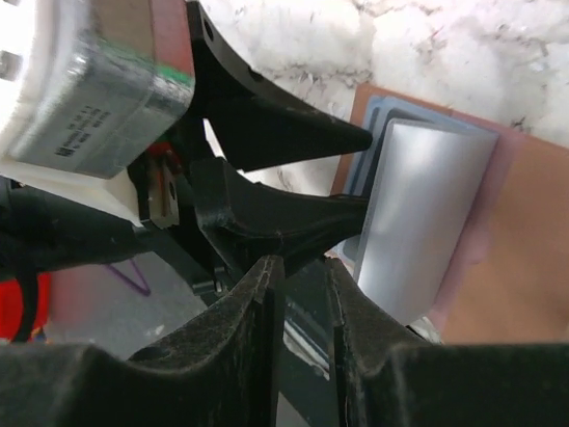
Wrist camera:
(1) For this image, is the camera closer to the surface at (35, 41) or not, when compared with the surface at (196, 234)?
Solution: yes
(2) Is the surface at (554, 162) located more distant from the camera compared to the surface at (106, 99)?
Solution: yes
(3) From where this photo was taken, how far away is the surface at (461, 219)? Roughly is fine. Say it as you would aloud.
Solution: nineteen centimetres
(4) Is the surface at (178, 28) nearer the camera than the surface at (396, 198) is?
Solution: yes
